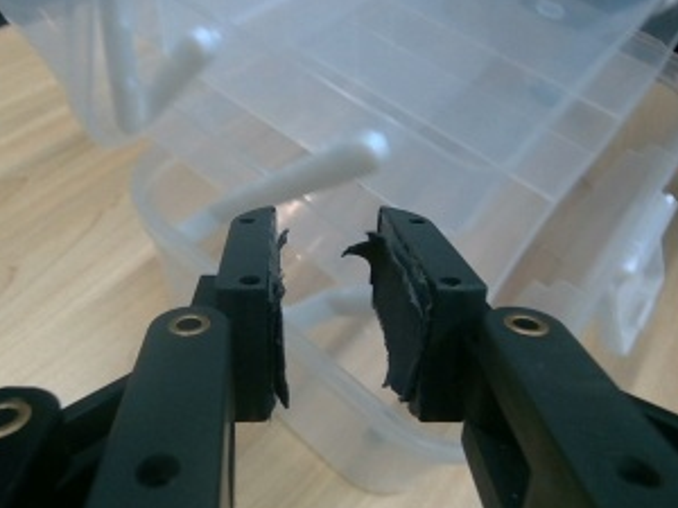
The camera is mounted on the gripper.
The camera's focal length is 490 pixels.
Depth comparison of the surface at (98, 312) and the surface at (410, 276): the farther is the surface at (98, 312).
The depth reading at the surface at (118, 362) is 26 cm.
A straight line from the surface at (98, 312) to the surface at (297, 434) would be 14 cm long.
